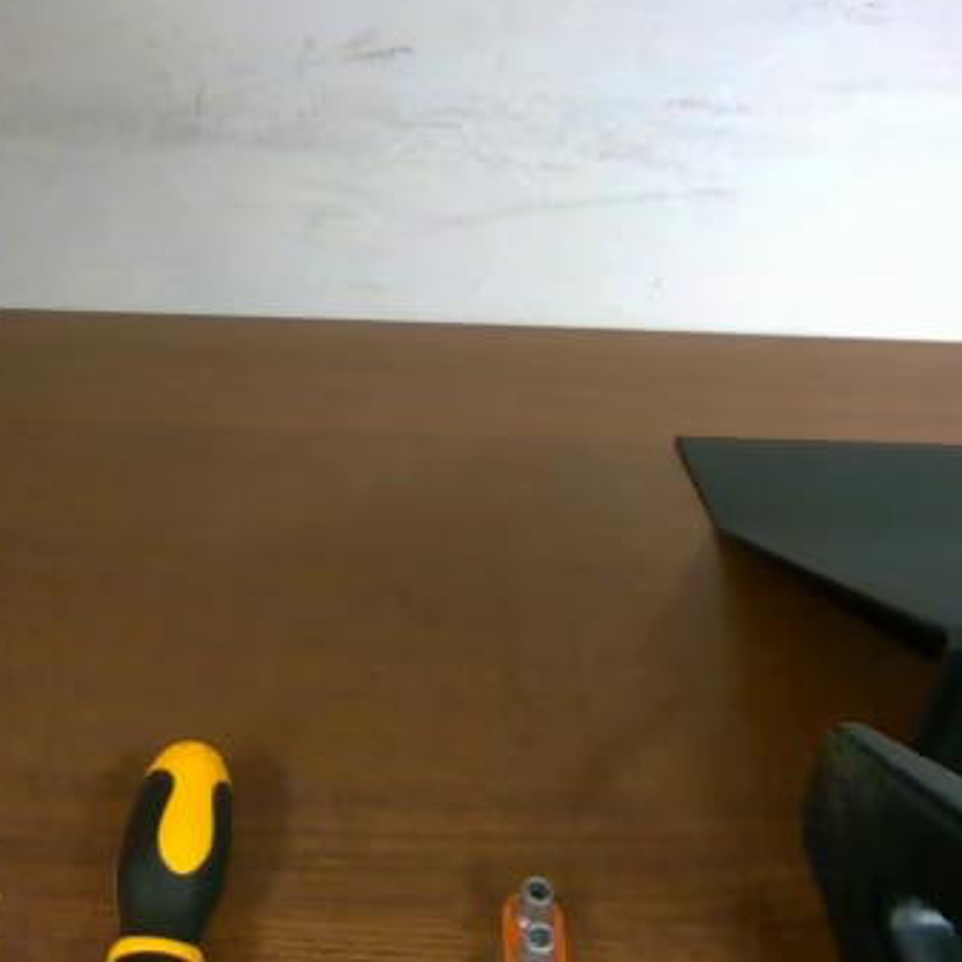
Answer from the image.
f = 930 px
Looking down the gripper's axis, the fingertips are behind the yellow-and-black screwdriver @ (178, 834) by 10.7 cm.
To line the gripper up with the yellow-and-black screwdriver @ (178, 834), it should move 5.2 cm left and 13.0 cm down.
